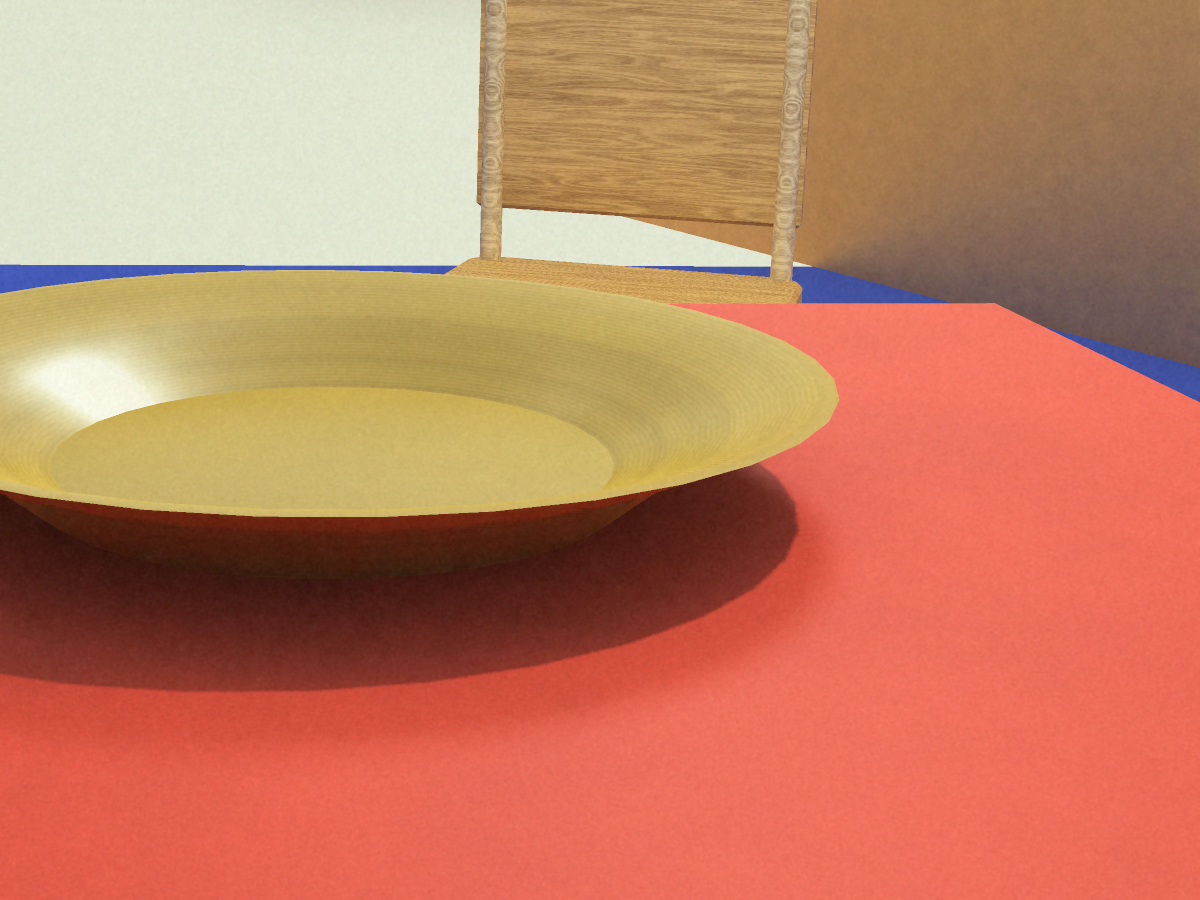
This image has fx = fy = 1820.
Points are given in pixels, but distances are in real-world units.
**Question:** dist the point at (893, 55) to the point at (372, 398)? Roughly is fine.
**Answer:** 457 centimeters

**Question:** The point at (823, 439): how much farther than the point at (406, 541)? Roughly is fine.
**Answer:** 9 centimeters

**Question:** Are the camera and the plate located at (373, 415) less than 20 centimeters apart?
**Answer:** no

